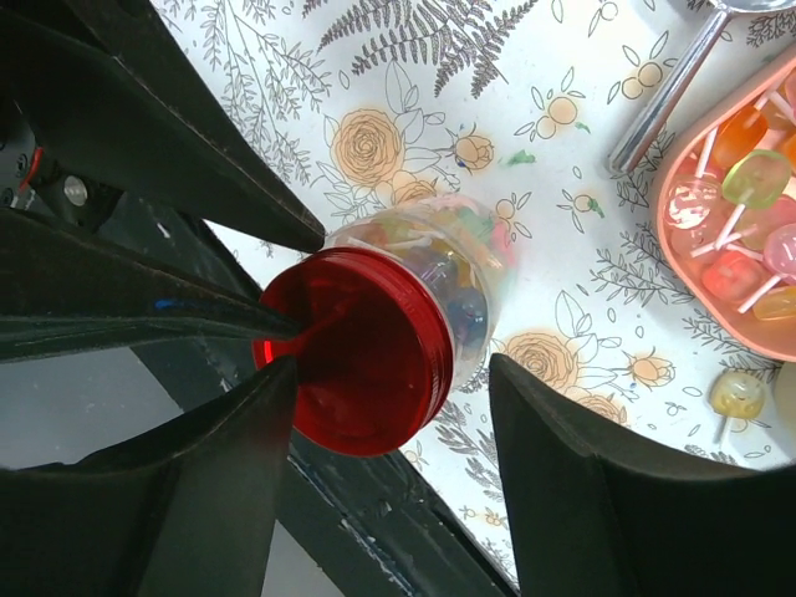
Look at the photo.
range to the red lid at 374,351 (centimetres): 13.7
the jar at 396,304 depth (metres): 0.131
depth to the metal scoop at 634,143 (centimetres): 20.0
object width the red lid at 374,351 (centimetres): 4.8
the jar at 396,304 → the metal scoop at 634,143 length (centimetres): 13.7
